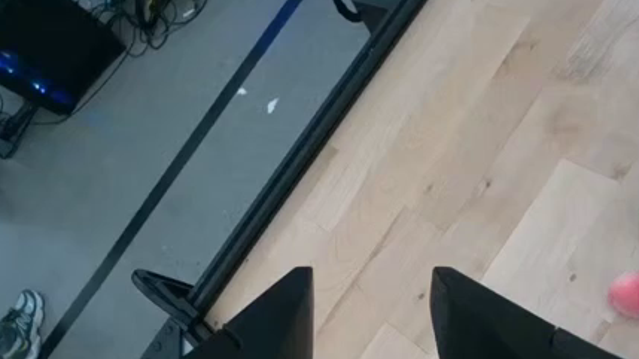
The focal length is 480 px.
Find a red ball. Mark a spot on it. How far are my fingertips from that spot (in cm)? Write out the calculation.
Where the fingertips would meet: pixel (376, 293), depth ~ 11.0 cm
Red ball: pixel (633, 292), depth ~ 32.2 cm
Forward = object depth - fingertip depth = 32.2 - 11.0 = 21.2 cm
Right of the fingertips ~ 19.3 cm
Down from the fingertips ~ 3.7 cm
Total distance = sqrt(forward**2 + right**2 + down**2) = sqrt(21.2**2 + 19.3**2 + 3.7**2) = 28.9 cm
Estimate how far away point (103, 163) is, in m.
2.03
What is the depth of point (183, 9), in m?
2.09
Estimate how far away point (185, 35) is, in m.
2.05
